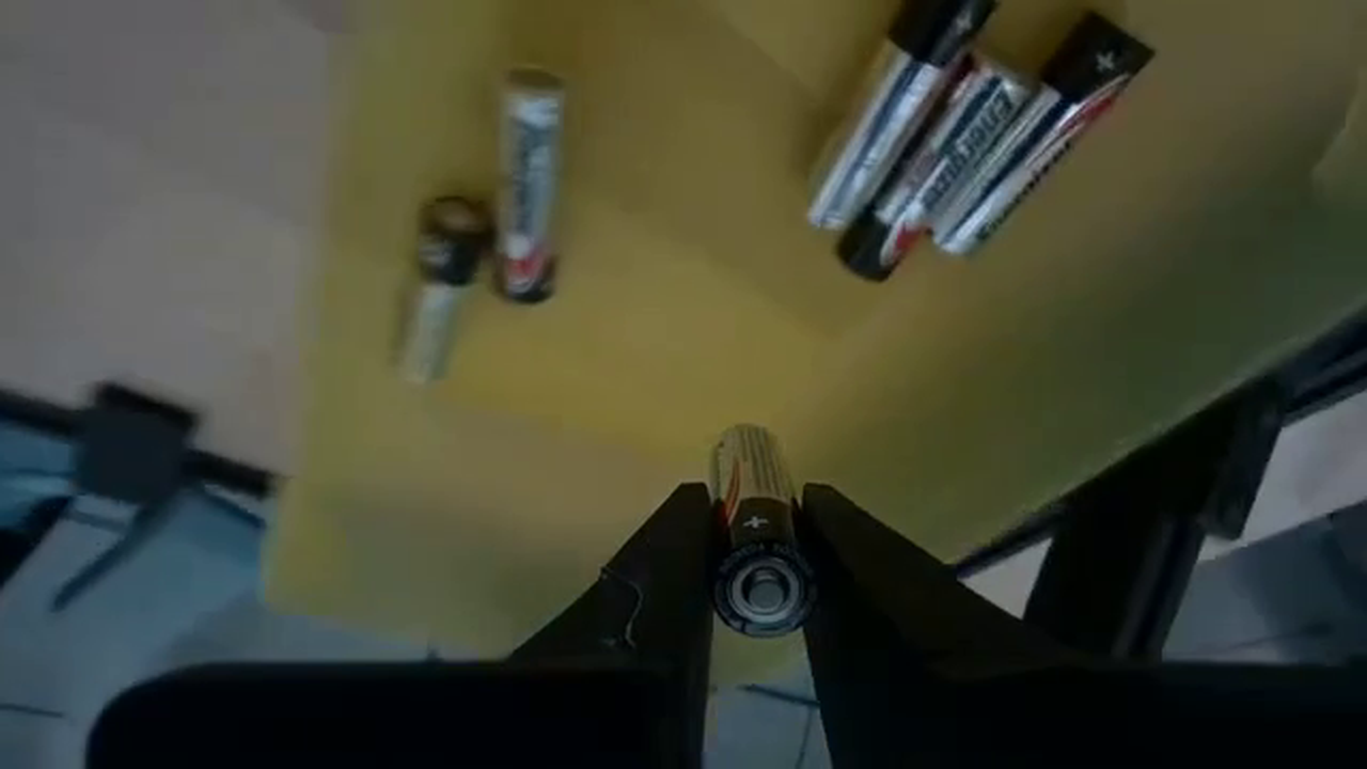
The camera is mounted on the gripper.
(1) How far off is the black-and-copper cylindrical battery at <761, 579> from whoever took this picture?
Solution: Approximately 8.2 cm.
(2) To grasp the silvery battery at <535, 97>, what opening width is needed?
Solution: About 1.1 cm across.
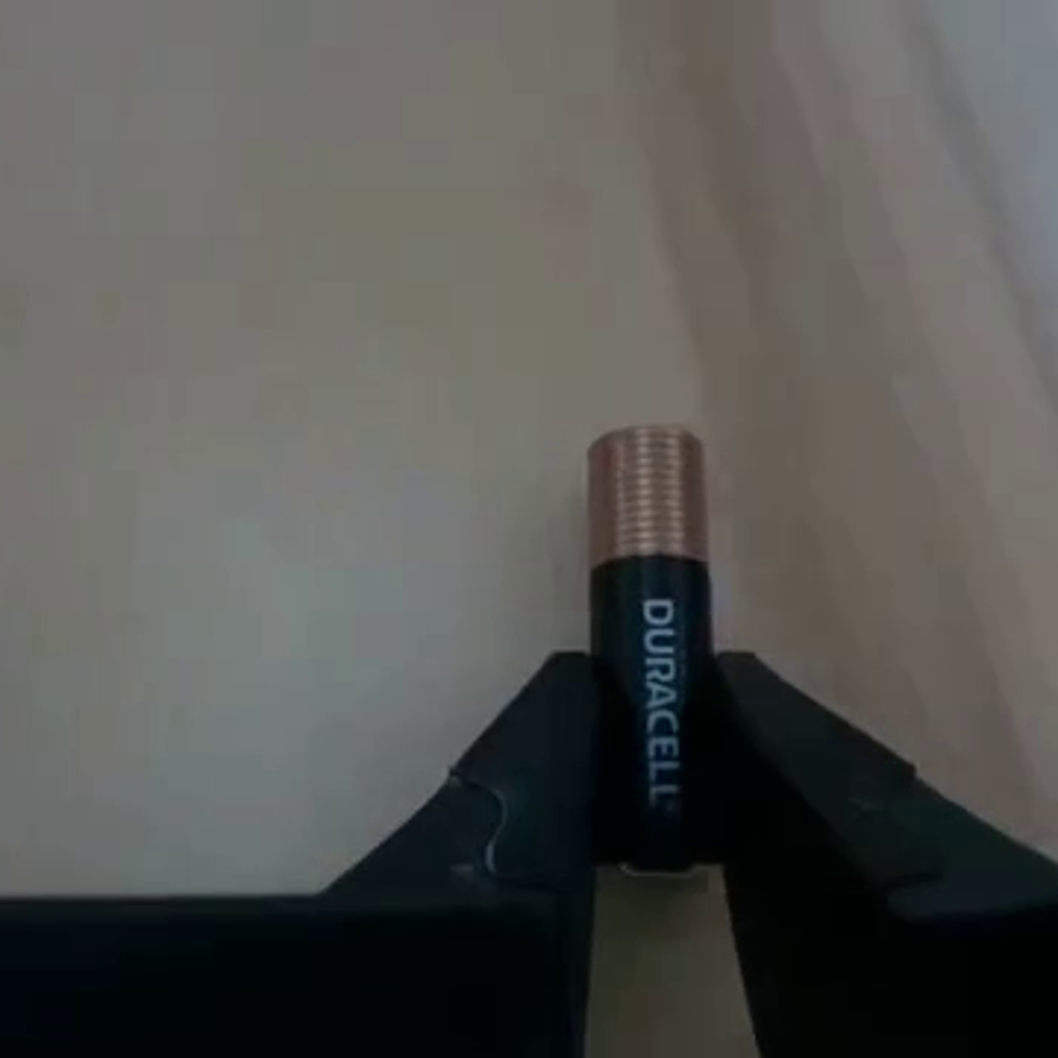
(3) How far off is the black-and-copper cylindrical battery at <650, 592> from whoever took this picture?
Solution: Approximately 9.9 cm.
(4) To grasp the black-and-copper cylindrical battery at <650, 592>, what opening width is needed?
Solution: About 1.3 cm across.
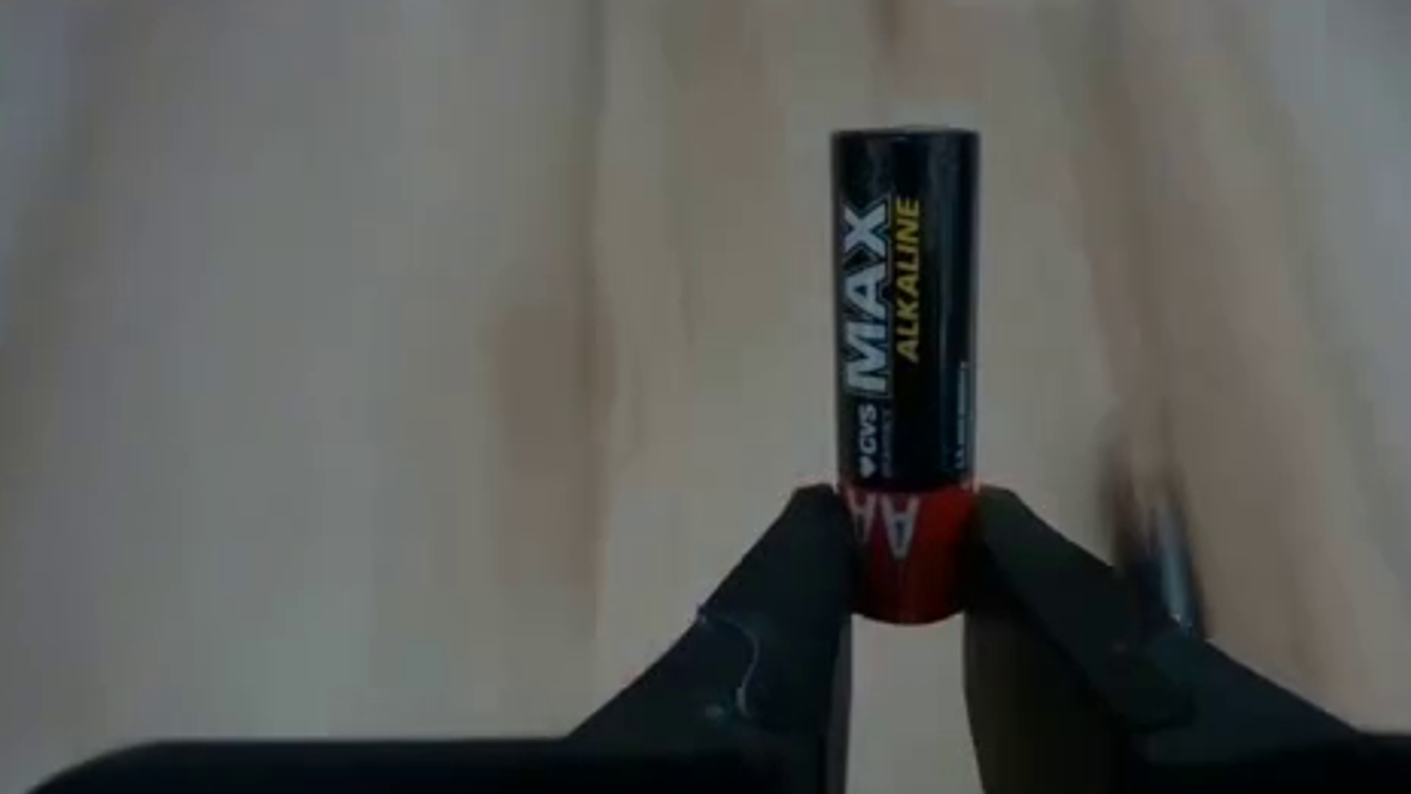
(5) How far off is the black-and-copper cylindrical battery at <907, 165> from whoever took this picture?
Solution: Approximately 8.9 cm.
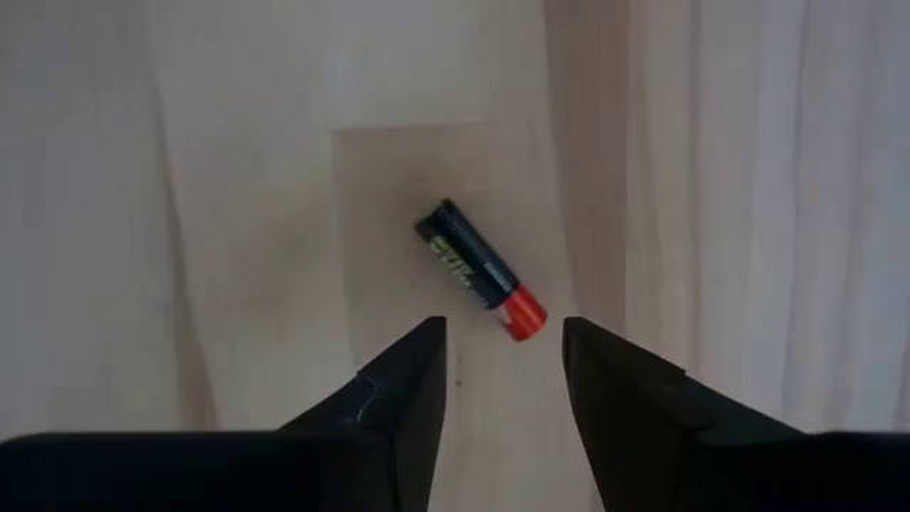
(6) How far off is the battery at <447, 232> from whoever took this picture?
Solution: Approximately 13.1 cm.
